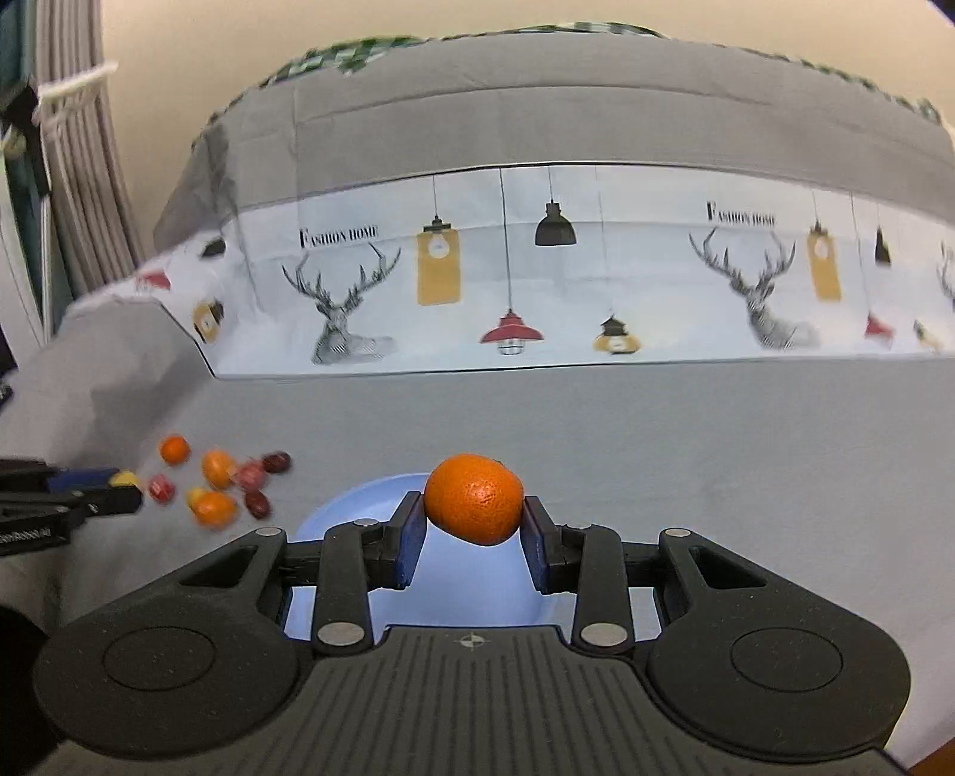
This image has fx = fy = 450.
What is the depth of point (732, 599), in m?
0.060
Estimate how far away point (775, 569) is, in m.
0.269
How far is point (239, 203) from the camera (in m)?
0.615
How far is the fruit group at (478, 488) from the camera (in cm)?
14.3
